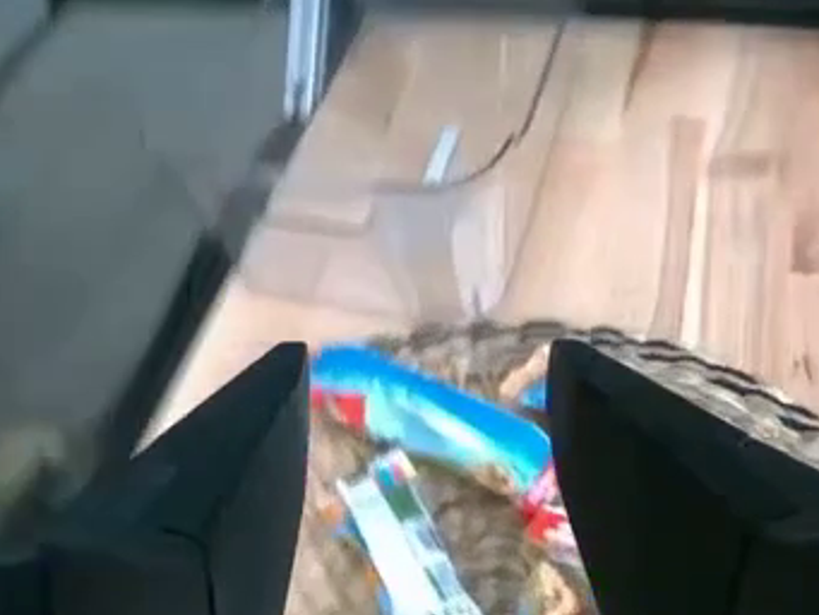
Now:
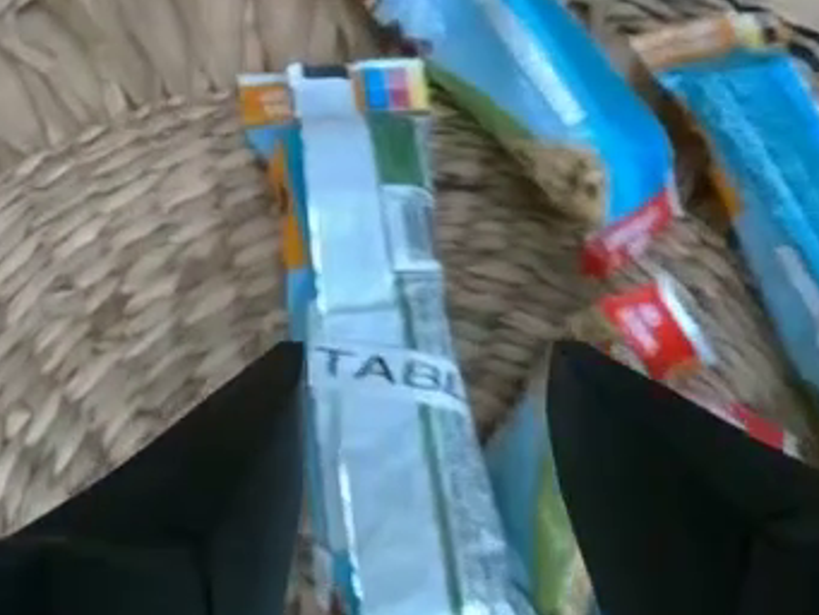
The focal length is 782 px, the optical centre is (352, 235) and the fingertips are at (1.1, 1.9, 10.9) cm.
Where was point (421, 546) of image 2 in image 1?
out of view
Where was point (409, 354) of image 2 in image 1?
[443, 605]
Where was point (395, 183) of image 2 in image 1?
[408, 522]
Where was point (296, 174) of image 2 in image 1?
[361, 540]
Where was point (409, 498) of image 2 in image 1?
out of view
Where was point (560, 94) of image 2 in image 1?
[468, 439]
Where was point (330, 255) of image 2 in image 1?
[388, 573]
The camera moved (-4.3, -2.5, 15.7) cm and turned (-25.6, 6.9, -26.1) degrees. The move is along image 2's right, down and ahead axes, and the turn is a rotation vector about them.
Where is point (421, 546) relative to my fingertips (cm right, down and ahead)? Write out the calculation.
Same point in image 1: out of view, so can't triangulate
Depth ≈ 13.1 cm
Right of the camera = (x − centre x) × depth ÷ focal length = (421 − 352) × 13.1 ÷ 782 = 1.2 cm
Down from the camera = (y − centre y) × depth ÷ focal length = (546 − 235) × 13.1 ÷ 782 = 5.2 cm
From the fingertips = (right, down, depth) − fingertips = (1.2, 5.2, 13.1) − (1.1, 1.9, 10.9) = (0.1, 3.3, 2.2) cm
Between the fingers? no
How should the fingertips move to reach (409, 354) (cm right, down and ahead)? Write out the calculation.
Same point in image 1: (443, 605)
Lens distortion: small
Without the rotation = (443, 605) rotated by (25.6, -6.9, 26.1) degrees = (265, 224)
Shift in x = 265 − 409 = -144 px
Pixels from centre = 265 − 352 = -87 px
Depth = (focal length × move right − pixels from centre × move ahead) ÷ shift = (782 × (-4.3) − (-87) × 15.7) ÷ (-144) = (-3362.6 − (-1365.9)) ÷ (-144) = -1996.7 ÷ (-144) = 13.9 cm
Right of the camera = (x − centre x) × depth ÷ focal length = (409 − 352) × 13.9 ÷ 782 = 1.0 cm
Down from the camera = (y − centre y) × depth ÷ focal length = (354 − 235) × 13.9 ÷ 782 = 2.1 cm
From the fingertips = (right, down, depth) − fingertips = (1.0, 2.1, 13.9) − (1.1, 1.9, 10.9) = (-0.1, 0.2, 3.0) cm
Between the fingers? no
